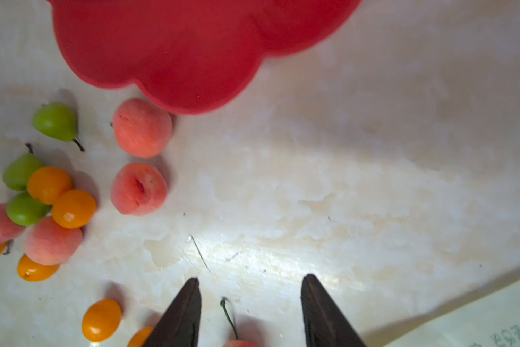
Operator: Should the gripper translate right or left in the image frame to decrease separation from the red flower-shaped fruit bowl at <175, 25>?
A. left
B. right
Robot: A
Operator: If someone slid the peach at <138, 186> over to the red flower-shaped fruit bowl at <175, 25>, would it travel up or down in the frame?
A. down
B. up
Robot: B
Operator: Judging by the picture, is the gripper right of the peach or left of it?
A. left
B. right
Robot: B
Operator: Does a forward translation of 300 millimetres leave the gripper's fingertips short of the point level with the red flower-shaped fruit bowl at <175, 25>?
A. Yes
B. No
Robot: B
